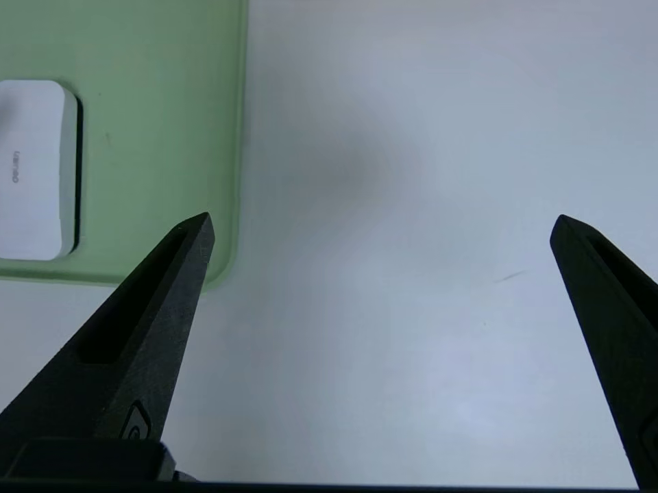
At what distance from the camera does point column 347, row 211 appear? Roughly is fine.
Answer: About 0.33m.
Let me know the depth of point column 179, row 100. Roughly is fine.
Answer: About 0.34m.
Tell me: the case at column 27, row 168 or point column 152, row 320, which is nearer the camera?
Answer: Point column 152, row 320.
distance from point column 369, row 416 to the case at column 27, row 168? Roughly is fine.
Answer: About 0.30m.
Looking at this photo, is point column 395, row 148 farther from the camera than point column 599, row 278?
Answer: Yes.
